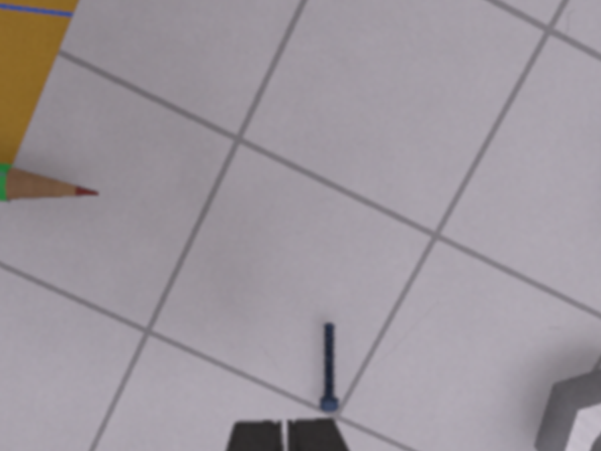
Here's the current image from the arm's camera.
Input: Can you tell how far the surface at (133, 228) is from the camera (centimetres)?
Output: 18.8
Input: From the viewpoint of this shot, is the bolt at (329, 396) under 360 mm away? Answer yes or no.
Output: yes
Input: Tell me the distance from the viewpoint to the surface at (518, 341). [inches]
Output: 7.8
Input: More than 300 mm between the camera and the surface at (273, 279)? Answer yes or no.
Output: no
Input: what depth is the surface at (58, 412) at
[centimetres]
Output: 19.7
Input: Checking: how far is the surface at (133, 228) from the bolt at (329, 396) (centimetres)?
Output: 6.6
